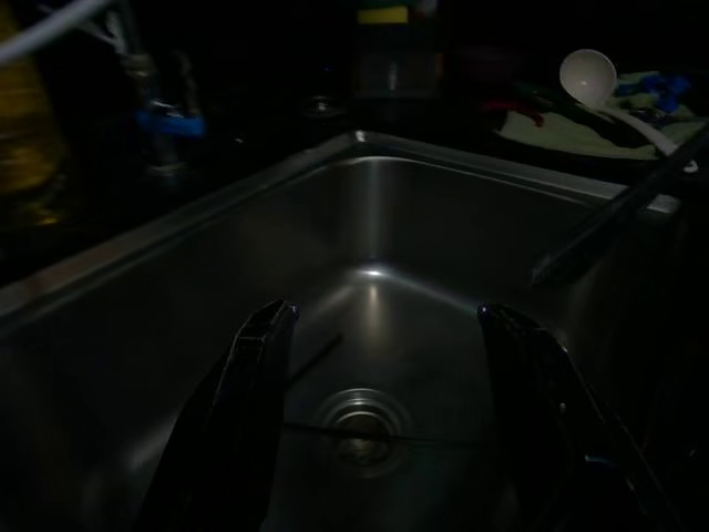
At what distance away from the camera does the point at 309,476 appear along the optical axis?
442 millimetres

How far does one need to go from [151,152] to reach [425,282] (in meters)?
0.372

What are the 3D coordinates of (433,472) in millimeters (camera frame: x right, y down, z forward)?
(75, 208, 442)

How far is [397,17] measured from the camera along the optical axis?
64.3 centimetres

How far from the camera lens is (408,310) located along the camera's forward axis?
613 mm

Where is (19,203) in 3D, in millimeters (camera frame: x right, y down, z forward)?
(-282, -48, 377)

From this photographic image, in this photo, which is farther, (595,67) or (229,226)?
(595,67)

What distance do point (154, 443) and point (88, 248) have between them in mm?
201

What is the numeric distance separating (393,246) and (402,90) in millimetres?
258

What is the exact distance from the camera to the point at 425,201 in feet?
1.900

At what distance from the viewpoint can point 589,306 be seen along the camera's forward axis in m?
0.493

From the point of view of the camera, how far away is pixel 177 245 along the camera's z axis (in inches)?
16.59

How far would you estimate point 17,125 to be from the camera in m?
0.356

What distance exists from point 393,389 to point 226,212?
273mm

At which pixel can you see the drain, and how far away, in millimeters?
(360, 419), 493 millimeters

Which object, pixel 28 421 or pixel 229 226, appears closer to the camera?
pixel 28 421

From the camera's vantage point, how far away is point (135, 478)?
16.23 inches
